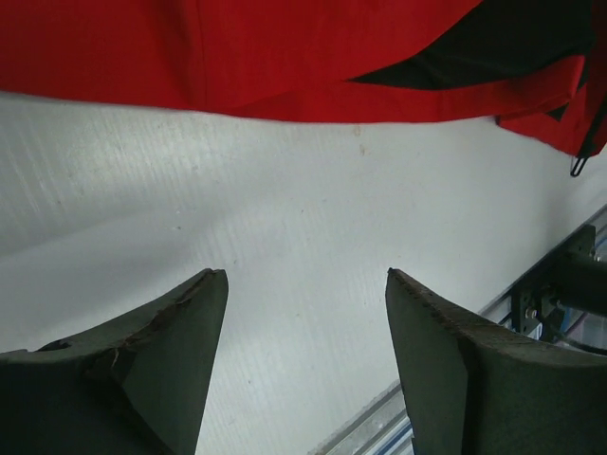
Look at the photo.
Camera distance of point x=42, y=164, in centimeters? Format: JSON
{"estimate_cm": 13.9}

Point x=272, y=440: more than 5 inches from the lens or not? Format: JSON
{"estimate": true}

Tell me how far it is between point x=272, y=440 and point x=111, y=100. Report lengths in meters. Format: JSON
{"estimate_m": 0.210}

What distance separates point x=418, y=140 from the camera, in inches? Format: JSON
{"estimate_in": 10.2}

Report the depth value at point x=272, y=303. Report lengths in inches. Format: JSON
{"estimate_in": 8.4}

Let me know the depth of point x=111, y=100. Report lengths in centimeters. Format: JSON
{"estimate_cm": 14.5}

